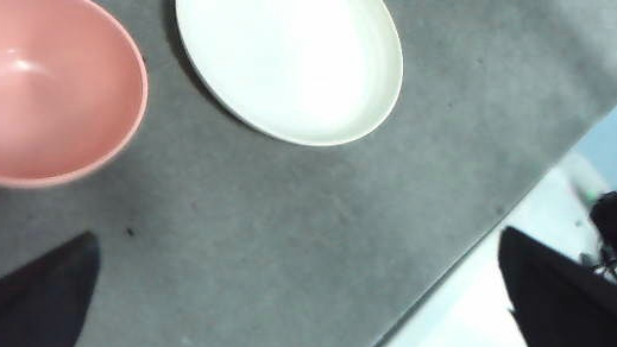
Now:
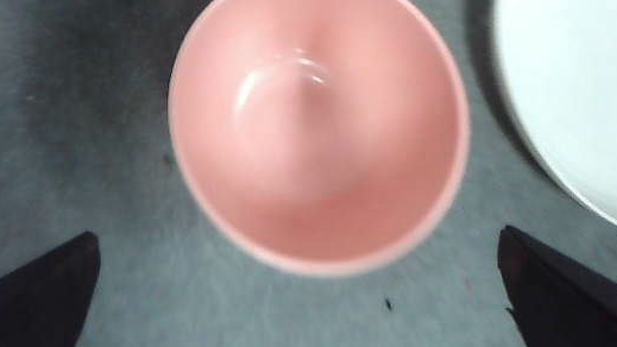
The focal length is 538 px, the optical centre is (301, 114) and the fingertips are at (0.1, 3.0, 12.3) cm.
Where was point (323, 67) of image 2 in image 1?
[41, 63]
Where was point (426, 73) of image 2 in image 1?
[118, 51]
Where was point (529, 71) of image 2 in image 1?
[214, 53]
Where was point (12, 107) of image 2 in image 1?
out of view
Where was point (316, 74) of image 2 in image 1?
[36, 69]
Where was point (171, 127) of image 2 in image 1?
out of view
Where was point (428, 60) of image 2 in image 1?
[117, 41]
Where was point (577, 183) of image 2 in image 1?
[266, 123]
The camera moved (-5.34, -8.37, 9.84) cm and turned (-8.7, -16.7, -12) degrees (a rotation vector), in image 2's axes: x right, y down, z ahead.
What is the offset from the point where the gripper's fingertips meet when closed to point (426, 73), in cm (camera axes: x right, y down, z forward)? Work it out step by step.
Same point in image 1: (118, 51)
Lens distortion: small
Without the rotation = (118, 51) rotated by (8.7, 16.7, 12) degrees = (302, -49)
Disparity in x = 302 - 426 = -124 px
Pixels from centre = 302 - 301 = 1 px
Depth = (focal length * move right - pixels from centre * move ahead) / disparity = (538 * (-5.34) - 1 * 9.84) / (-124) = (-2872.92 - 9.84) / (-124) = -2882.76 / (-124) = 23.2 cm
Right of the camera = (x - centre x) * depth / focal length = (426 - 301) * 23.2 / 538 = 5.4 cm
Down from the camera = (y - centre y) * depth / focal length = (73 - 114) * 23.2 / 538 = -1.8 cm
Offset = (right, down, depth) - fingertips = (5.4, -1.8, 23.2) - (0.1, 3.0, 12.3) = (5.3, -4.8, 10.9) cm
Between the fingers? no
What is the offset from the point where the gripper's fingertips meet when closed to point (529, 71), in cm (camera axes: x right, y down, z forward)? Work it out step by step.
Same point in image 1: (214, 53)
Lens distortion: small
Without the rotation = (214, 53) rotated by (8.7, 16.7, 12) degrees = (395, -32)
Disparity in x = 395 - 529 = -134 px
Pixels from centre = 395 - 301 = 94 px
Depth = (focal length * move right - pixels from centre * move ahead) / disparity = (538 * (-5.34) - 94 * 9.84) / (-134) = (-2872.92 - 924.96) / (-134) = -3797.88 / (-134) = 28.3 cm
Right of the camera = (x - centre x) * depth / focal length = (529 - 301) * 28.3 / 538 = 12.0 cm
Down from the camera = (y - centre y) * depth / focal length = (71 - 114) * 28.3 / 538 = -2.3 cm
Offset = (right, down, depth) - fingertips = (12.0, -2.3, 28.3) - (0.1, 3.0, 12.3) = (11.9, -5.3, 16.0) cm
Between the fingers? no
